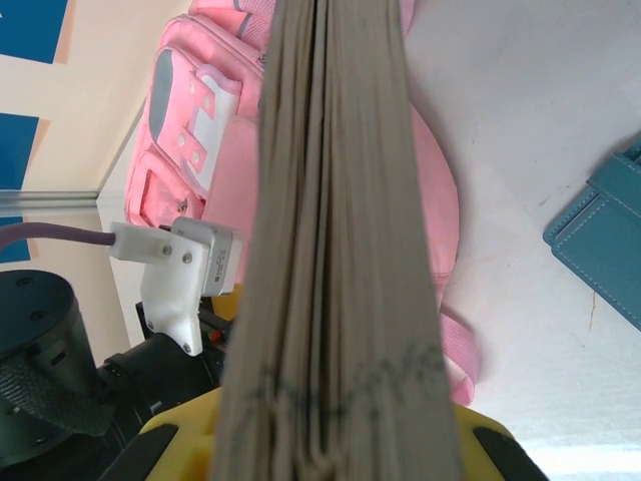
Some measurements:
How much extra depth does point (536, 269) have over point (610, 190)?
0.039 meters
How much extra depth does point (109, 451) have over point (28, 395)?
0.042 meters
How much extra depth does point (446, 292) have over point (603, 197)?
0.082 meters
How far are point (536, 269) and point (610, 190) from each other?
0.063 meters
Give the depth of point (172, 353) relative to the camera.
0.225 meters
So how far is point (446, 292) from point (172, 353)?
0.196 meters
